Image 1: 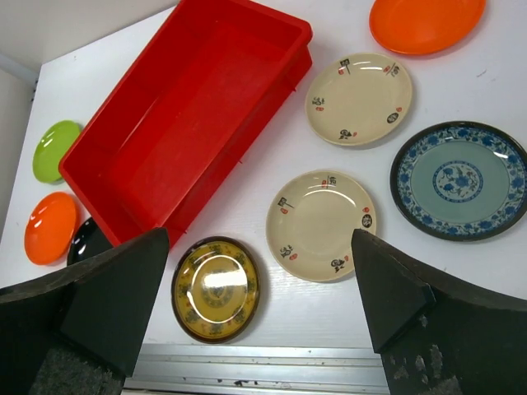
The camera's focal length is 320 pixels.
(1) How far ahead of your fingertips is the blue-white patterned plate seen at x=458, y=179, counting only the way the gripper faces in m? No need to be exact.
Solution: 0.19 meters
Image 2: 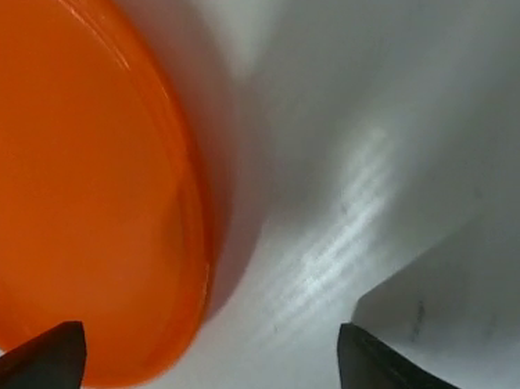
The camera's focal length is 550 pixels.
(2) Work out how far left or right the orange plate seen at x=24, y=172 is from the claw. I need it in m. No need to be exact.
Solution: left: 0.07 meters
